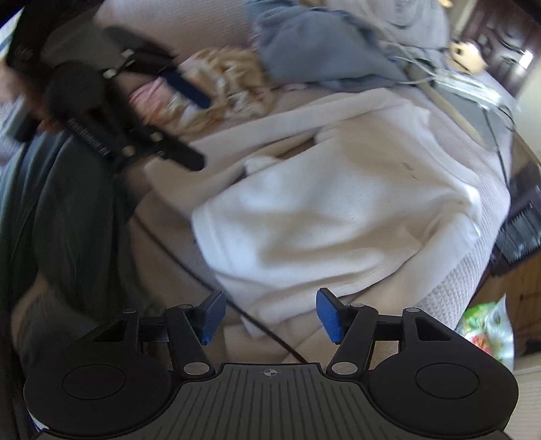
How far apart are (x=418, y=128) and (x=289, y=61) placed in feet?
0.740

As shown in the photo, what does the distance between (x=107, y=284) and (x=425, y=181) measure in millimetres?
404

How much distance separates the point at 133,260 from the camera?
24.8 cm

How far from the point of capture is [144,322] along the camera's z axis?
76mm

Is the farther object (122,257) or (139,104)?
(139,104)

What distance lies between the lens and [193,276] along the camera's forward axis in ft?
0.781

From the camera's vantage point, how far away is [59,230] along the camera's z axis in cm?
18.5

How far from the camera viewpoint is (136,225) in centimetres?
26.5

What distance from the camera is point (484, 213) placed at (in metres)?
0.303

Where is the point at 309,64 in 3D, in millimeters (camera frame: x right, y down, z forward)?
(60, -271, 333)

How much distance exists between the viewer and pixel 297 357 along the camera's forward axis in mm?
190

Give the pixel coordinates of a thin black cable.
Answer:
(189, 270)

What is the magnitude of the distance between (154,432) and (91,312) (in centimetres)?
22.1

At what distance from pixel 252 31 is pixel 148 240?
421mm

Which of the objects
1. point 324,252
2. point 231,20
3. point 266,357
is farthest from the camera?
point 231,20

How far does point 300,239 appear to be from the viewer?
8.85 inches

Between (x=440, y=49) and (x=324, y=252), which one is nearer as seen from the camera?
(x=324, y=252)

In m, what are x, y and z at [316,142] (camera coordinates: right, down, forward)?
(0.055, -0.112, 0.290)
